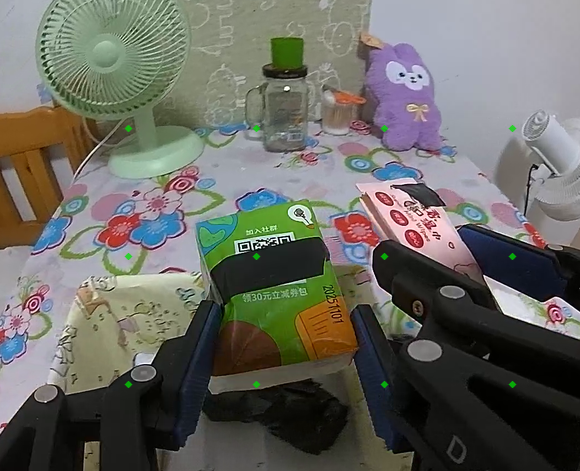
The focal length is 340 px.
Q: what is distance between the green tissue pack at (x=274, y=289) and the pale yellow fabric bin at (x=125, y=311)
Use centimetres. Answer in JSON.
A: {"value_cm": 15.6}
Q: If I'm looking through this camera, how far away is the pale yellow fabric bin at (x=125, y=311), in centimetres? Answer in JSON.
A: {"value_cm": 22.1}
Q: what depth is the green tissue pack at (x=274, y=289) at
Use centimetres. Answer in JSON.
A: {"value_cm": 12.0}
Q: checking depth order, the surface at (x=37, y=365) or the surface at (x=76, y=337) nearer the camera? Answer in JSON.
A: {"value": "surface at (x=76, y=337)"}
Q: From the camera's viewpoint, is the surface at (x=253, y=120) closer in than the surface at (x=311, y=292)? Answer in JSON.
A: {"value": false}
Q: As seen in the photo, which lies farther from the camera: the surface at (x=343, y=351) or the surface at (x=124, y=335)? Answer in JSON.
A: {"value": "surface at (x=124, y=335)"}
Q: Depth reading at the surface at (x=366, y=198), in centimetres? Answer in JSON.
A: {"value_cm": 13.4}
